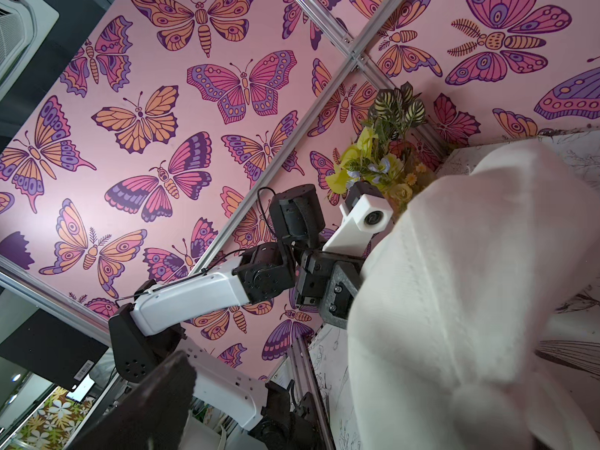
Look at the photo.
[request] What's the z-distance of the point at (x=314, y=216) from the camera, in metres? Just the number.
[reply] 0.342
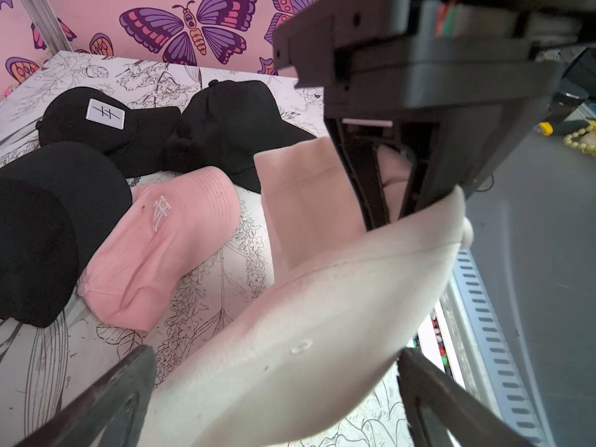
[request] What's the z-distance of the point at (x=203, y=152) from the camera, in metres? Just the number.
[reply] 0.359
